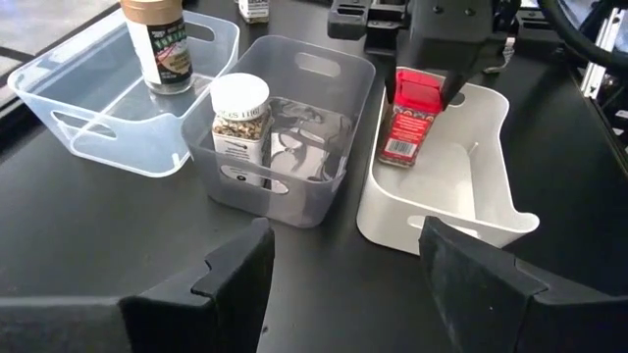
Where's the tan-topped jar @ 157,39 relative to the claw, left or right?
left
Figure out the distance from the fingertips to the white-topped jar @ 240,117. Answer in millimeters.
169
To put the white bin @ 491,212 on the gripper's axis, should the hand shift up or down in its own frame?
down
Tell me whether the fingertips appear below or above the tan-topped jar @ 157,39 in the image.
below
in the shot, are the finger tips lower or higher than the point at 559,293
higher
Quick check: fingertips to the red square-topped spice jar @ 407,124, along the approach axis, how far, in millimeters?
229
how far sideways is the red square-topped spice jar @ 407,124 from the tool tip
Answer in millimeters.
82 to the right
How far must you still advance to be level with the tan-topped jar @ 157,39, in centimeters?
28.1
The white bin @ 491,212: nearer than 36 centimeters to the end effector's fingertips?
yep
